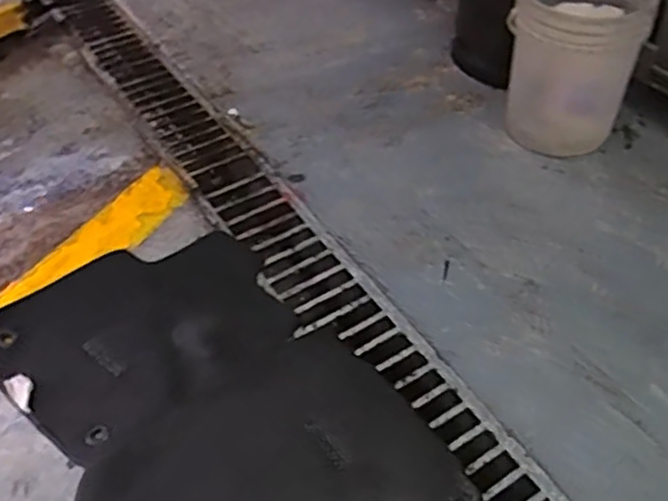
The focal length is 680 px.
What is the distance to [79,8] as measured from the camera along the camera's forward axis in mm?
2439

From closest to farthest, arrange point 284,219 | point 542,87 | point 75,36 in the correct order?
point 284,219 → point 542,87 → point 75,36

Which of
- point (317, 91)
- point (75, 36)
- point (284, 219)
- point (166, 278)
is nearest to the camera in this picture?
point (166, 278)

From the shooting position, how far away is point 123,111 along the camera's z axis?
6.423 ft

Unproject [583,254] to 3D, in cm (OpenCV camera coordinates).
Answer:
(55.0, 1.0, 148.1)

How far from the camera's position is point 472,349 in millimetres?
1320

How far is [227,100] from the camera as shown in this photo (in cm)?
196.2

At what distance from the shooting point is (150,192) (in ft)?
5.486

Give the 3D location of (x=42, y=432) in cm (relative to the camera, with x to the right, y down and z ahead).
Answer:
(-51.9, 32.5, 120.0)

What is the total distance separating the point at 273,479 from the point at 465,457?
13.16 inches

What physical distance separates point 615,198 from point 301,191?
762mm

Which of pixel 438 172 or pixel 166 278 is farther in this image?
pixel 438 172

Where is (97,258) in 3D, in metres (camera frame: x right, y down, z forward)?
(-0.531, 0.019, 1.531)

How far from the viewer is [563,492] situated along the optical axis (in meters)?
1.110

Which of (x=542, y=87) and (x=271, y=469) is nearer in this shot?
(x=271, y=469)

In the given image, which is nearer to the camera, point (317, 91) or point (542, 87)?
point (542, 87)

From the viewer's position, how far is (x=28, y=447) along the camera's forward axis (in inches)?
46.67

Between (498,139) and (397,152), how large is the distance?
0.289m

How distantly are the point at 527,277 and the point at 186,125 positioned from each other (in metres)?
1.154

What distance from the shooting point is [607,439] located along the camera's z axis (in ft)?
3.851

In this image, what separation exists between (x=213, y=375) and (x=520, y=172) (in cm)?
94.4

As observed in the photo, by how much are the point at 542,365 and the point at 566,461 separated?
0.201 m

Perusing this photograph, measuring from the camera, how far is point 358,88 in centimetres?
202.5
